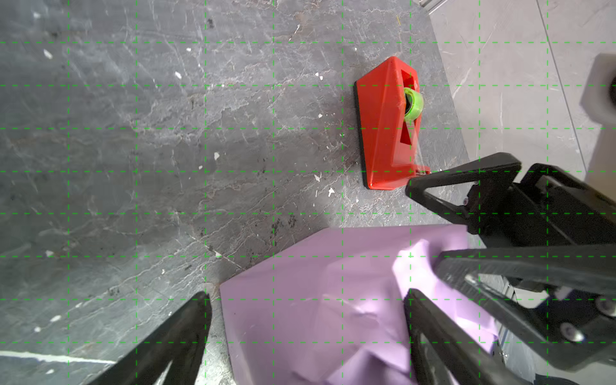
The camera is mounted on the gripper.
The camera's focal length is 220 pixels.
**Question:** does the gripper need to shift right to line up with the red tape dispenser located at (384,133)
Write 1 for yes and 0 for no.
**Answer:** 1

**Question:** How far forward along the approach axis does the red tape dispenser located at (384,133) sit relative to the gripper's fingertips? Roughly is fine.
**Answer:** 8 inches

